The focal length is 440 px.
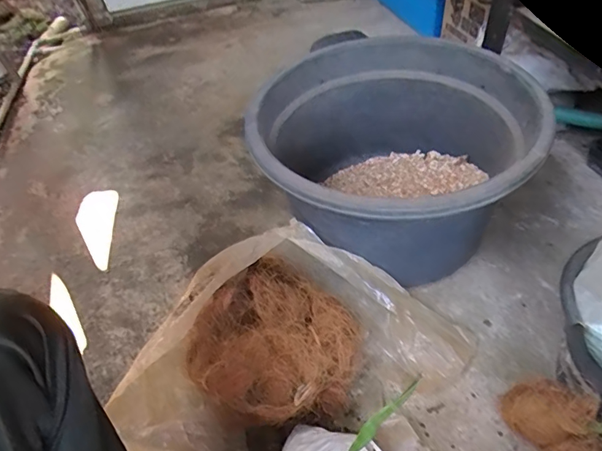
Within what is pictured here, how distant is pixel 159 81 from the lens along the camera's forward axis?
1451mm

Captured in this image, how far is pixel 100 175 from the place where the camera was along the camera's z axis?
1.144 m

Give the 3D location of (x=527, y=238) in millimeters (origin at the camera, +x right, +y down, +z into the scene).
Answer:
(446, 26, 870)

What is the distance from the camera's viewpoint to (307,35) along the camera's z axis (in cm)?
171.5

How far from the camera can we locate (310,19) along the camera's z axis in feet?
5.557

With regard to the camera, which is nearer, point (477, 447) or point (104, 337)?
point (477, 447)

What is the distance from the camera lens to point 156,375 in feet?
2.156

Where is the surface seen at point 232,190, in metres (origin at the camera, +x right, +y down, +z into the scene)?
(-0.166, -0.086, 1.075)

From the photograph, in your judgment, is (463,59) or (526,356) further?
(463,59)

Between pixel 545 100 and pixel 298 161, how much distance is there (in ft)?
1.518

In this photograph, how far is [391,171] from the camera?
0.964m

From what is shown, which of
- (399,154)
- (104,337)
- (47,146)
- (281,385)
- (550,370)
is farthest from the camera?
(47,146)

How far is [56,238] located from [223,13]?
1.124 m

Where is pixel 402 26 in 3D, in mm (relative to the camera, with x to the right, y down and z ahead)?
(349, -683, 1514)

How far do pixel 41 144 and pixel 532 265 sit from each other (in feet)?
4.265

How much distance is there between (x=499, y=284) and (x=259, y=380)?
0.480m

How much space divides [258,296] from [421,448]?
32.3 centimetres

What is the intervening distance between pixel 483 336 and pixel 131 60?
1373mm

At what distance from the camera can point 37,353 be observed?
33.7 centimetres

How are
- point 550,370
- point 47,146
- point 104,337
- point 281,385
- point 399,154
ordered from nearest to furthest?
point 281,385 → point 550,370 → point 104,337 → point 399,154 → point 47,146

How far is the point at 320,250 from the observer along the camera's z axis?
73.7 centimetres

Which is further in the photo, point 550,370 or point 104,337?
point 104,337

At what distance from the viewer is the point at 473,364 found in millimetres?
721
